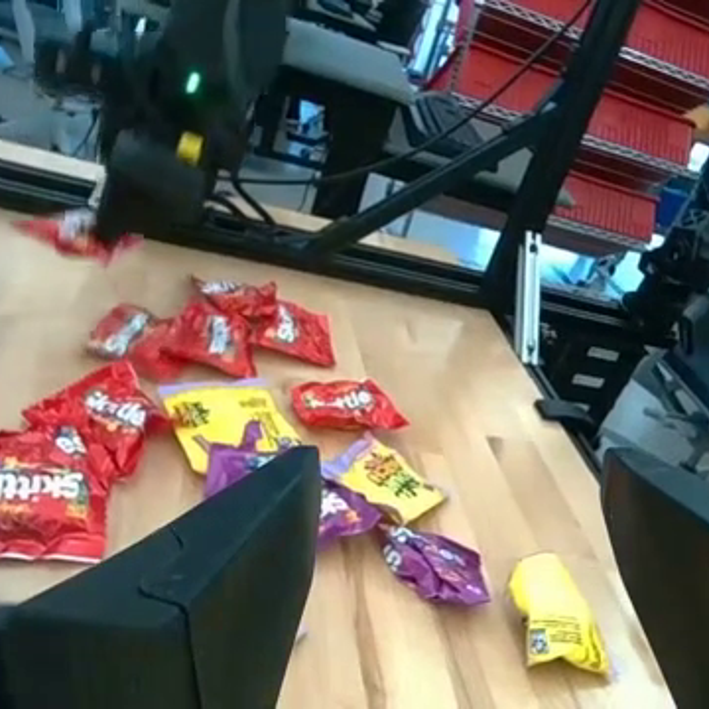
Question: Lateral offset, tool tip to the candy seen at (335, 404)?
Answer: 7.2 cm left.

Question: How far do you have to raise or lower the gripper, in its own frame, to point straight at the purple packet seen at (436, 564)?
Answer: 18.2 cm down.

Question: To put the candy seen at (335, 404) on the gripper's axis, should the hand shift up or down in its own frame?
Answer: Down.

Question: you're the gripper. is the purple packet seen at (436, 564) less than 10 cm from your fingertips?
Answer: No.

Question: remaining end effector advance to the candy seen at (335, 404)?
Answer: 34.1 cm.

